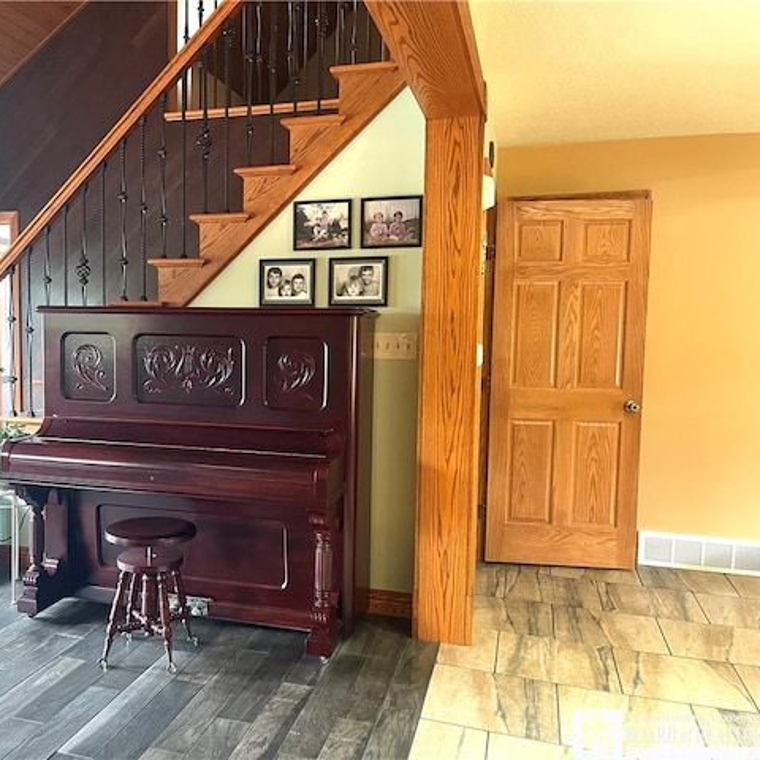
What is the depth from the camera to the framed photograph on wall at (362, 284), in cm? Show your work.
Edge pixels: (328, 281), (388, 281)
Actual span parallel to the image plane ≈ 26.6 cm
Span in the image = 388 − 328 = 60 px
Focal length ≈ 750 px
Distance = focal length × actual span ÷ span in the image = 750 × 26.6 ÷ 60 = 332.5 cm
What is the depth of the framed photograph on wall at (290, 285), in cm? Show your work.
Edge pixels: (259, 282), (314, 282)
Actual span parallel to the image plane ≈ 25.8 cm
Span in the image = 314 − 259 = 55 px
Distance = focal length × actual span ÷ span in the image = 750 × 25.8 ÷ 55 = 351.8 cm
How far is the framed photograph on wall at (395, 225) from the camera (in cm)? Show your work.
Edge pixels: (360, 222), (421, 222)
Actual span parallel to the image plane ≈ 26.9 cm
Span in the image = 421 − 360 = 61 px
Distance = focal length × actual span ÷ span in the image = 750 × 26.9 ÷ 61 = 330.7 cm
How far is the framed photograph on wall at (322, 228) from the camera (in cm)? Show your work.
Edge pixels: (292, 224), (351, 224)
Actual span parallel to the image plane ≈ 26.5 cm
Span in the image = 351 − 292 = 59 px
Distance = focal length × actual span ÷ span in the image = 750 × 26.5 ÷ 59 = 336.9 cm
